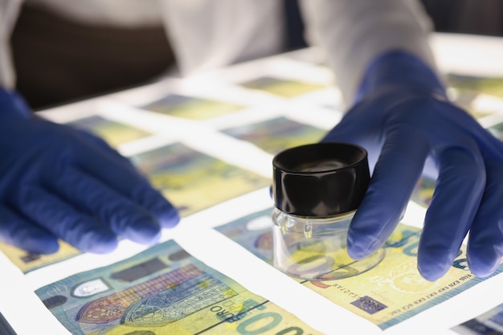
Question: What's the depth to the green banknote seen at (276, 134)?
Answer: 70.2 centimetres

